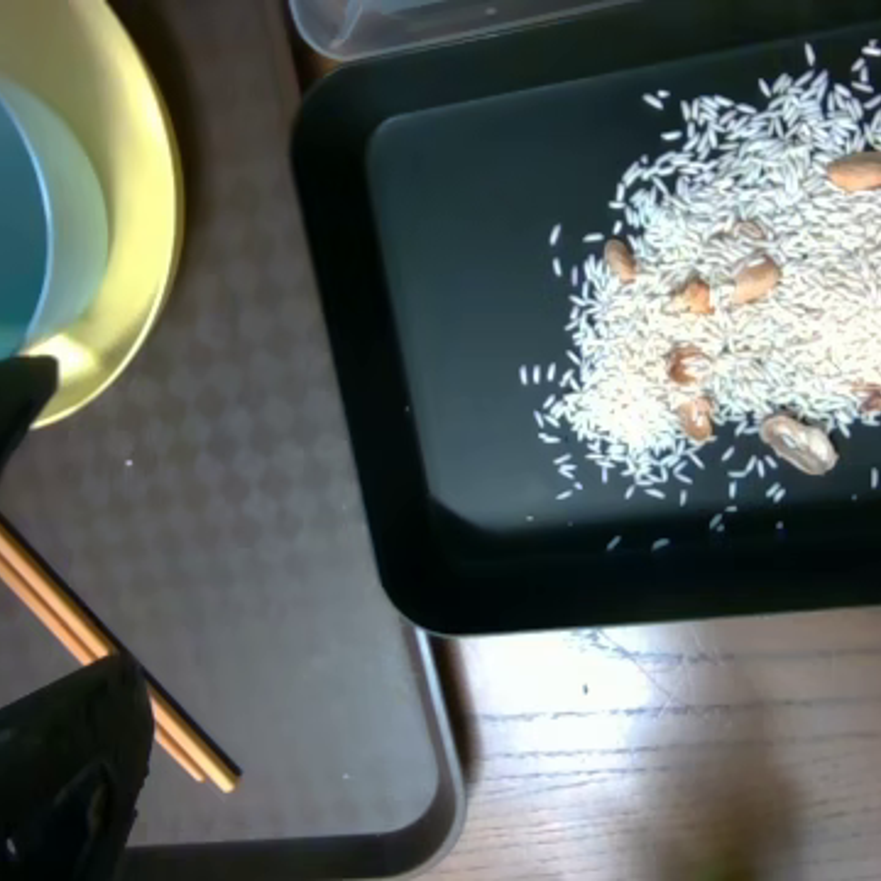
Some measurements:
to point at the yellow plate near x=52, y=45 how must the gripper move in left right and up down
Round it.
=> 17 cm left, 8 cm up
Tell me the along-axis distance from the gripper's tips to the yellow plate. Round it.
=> 24 cm
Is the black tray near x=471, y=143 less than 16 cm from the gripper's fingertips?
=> no
